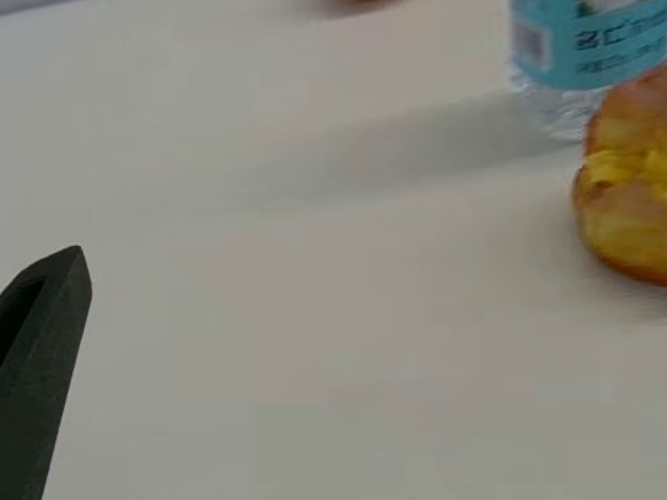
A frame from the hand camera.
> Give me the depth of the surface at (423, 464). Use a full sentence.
In this image, the depth of the surface at (423, 464) is roughly 22.1cm.
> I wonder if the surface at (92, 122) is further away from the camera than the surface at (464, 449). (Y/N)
Y
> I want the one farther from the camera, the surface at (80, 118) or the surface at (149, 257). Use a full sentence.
Measured from the camera, the farther of the surface at (80, 118) and the surface at (149, 257) is the surface at (80, 118).
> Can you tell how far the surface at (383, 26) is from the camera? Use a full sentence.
The depth of the surface at (383, 26) is 47.1cm.
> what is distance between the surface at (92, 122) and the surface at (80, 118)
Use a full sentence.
The surface at (92, 122) and the surface at (80, 118) are 1.1cm apart.
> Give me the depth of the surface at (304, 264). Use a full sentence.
As far as I can tell, the surface at (304, 264) is 30.6cm from the camera.
